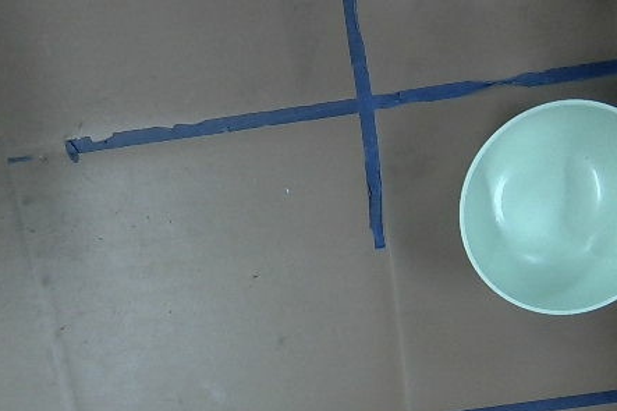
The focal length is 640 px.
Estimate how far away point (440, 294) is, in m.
0.47
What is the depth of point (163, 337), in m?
0.47
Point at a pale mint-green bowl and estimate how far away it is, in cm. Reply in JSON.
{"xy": [570, 195], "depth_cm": 45.1}
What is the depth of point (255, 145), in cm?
44.6
